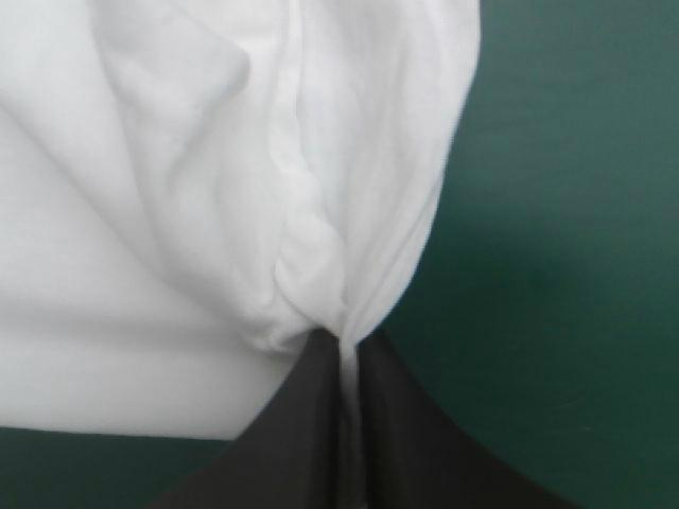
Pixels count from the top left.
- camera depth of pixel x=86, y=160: 12.2 cm
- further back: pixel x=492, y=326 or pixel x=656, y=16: pixel x=492, y=326
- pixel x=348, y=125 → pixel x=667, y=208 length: 8.0 cm
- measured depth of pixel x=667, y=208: 12.8 cm
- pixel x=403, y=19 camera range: 11.1 cm
